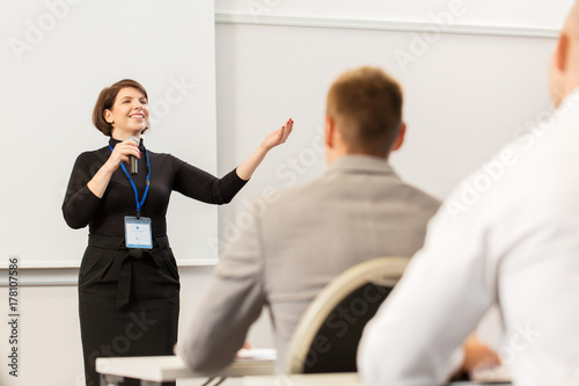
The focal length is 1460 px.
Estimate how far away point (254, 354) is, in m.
4.456
